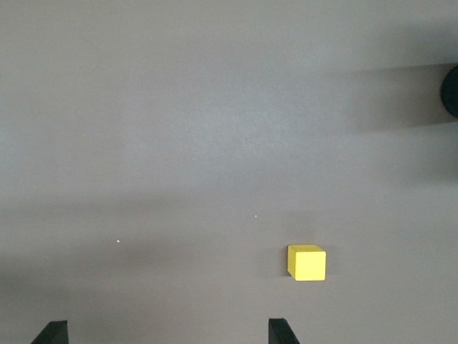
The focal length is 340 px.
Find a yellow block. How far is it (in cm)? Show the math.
Pixel: (307, 258)
Endpoints: (287, 262), (325, 262)
Size in the image = 325 - 287 = 38 px
Physical size ~ 6.1 cm
Depth = focal length * physical size / size in the image = 340 * 6.1 / 38 = 54.6 cm
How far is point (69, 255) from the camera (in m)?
0.61
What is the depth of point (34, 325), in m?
0.62
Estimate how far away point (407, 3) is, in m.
0.55
